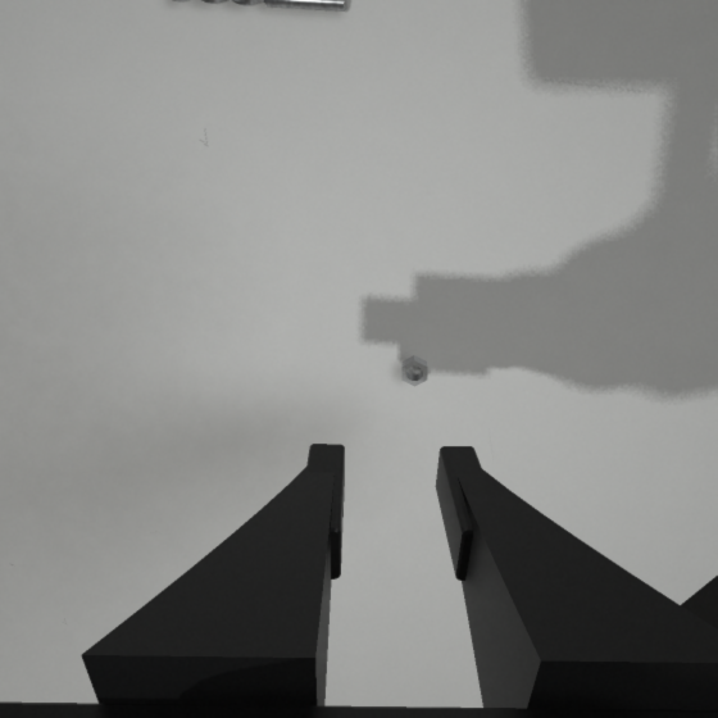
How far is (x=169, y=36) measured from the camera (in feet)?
0.464

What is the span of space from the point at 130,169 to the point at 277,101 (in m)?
0.057

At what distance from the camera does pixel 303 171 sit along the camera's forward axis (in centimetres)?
15.4

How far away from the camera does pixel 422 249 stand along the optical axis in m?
0.161

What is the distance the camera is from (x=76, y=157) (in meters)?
0.159

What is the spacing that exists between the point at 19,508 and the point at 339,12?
0.261m

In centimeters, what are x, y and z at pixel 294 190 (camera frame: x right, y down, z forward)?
(-2.2, -5.7, 15.7)

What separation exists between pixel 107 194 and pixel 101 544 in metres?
0.177

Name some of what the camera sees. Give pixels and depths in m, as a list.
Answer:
- nut [417,377]: 0.179 m

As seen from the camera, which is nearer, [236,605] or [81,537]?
[236,605]

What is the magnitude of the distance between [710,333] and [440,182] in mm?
110

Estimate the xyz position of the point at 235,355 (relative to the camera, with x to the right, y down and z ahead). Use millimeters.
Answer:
(-50, -1, 185)

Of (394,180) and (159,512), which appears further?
(159,512)

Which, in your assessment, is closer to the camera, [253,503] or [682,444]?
[682,444]

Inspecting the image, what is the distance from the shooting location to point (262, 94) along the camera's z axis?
14.6cm

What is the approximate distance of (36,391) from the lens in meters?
0.202

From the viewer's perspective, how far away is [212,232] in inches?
6.51

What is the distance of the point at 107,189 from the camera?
0.163m
